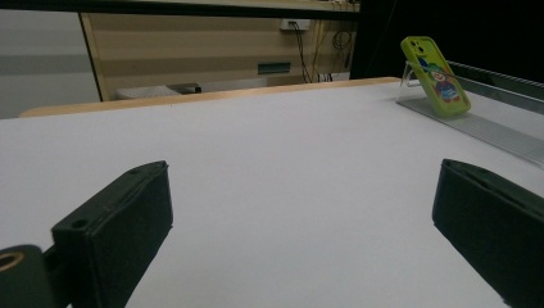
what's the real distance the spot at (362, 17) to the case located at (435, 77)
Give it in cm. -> 117.9 cm or so.
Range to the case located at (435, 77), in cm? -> Roughly 43.1 cm.
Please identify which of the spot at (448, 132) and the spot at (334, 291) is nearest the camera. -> Pretty sure it's the spot at (334, 291).
